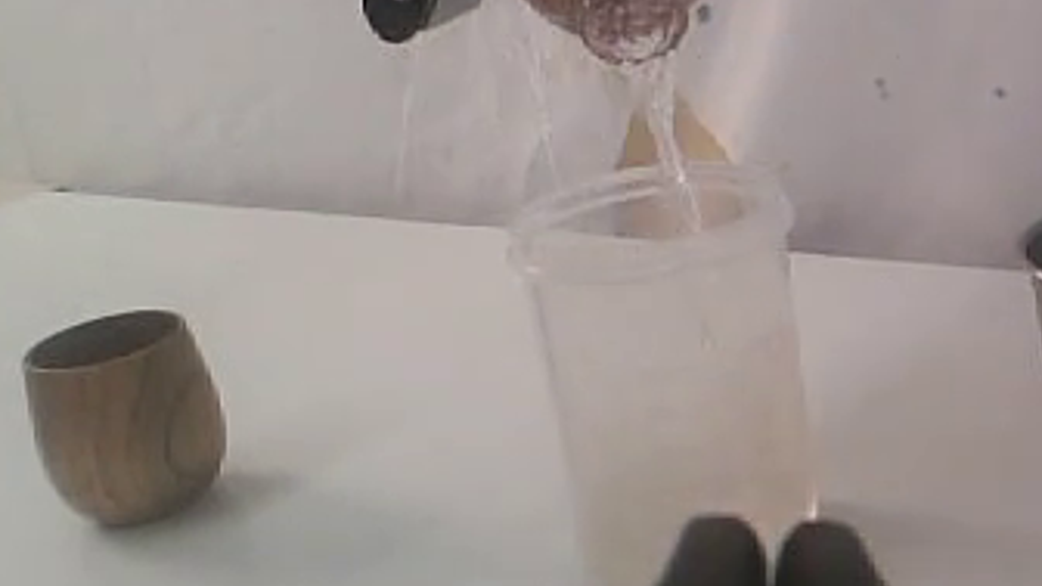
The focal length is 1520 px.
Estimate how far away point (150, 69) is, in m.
1.228
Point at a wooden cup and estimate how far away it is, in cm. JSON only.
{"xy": [119, 386], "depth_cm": 66.0}
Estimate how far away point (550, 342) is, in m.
0.535
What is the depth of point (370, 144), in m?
1.136
